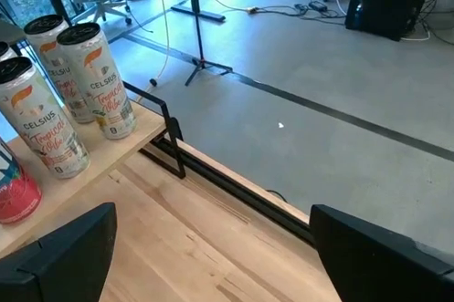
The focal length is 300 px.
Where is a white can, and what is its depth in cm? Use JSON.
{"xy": [17, 88], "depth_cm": 30.4}
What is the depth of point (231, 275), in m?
0.44
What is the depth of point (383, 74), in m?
2.07
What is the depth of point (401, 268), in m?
0.07
